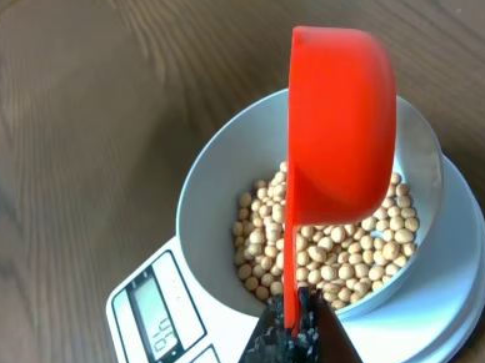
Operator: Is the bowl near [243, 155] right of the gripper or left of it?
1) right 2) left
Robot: 2
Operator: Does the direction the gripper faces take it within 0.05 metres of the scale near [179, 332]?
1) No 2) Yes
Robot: 1
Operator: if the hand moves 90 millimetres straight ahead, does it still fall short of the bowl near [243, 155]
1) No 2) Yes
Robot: 2
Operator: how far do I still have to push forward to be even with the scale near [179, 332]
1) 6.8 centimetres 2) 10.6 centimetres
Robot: 2
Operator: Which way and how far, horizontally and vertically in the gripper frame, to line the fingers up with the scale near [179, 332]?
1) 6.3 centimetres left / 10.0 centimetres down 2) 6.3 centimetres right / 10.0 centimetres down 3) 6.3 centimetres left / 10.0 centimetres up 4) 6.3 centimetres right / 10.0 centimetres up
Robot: 1
